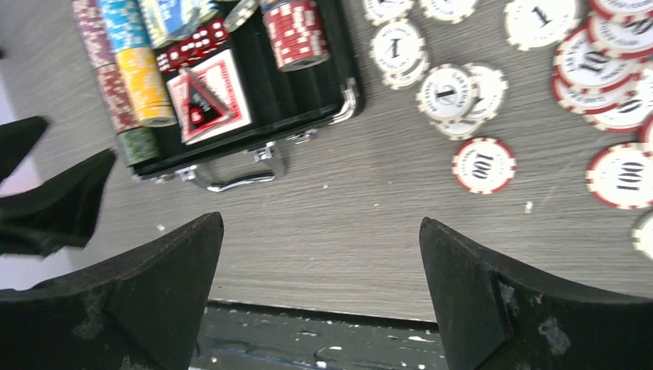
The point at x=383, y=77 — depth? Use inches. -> Estimated at 10.3 inches.
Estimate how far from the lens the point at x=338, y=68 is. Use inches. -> Somewhere near 9.5 inches.
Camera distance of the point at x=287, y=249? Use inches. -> Looks like 14.0 inches.
